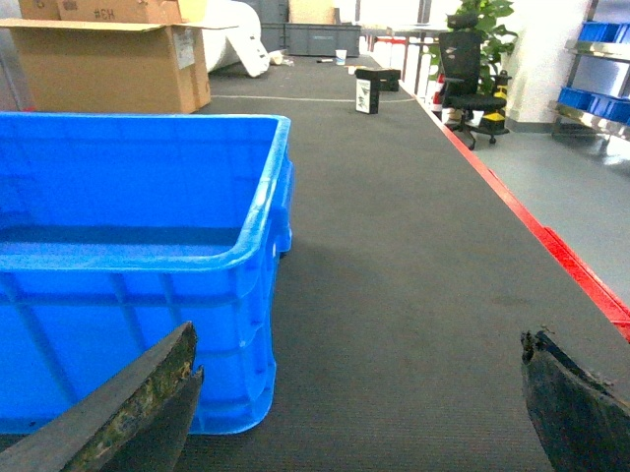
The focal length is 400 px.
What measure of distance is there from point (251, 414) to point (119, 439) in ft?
0.830

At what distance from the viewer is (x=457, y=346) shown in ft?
1.287

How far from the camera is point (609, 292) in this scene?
0.476 metres

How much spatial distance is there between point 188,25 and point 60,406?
1088 millimetres

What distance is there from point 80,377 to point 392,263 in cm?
36.9

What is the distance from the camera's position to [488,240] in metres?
0.584

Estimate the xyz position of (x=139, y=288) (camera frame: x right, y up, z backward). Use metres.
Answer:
(-0.104, -0.025, -0.224)

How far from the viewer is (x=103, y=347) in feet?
0.817

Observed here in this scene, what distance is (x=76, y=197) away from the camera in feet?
1.752

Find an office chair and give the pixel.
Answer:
(468, 83)

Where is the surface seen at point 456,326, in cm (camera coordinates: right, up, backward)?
(14.2, -8.8, -41.6)

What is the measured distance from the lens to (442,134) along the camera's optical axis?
106.2cm

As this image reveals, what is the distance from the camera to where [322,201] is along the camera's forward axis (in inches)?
27.41

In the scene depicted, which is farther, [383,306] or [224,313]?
[383,306]

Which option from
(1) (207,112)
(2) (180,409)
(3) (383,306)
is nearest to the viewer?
(2) (180,409)

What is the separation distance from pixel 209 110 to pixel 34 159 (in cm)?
80.9

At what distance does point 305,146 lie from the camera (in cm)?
95.9

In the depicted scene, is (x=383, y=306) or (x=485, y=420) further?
(x=383, y=306)
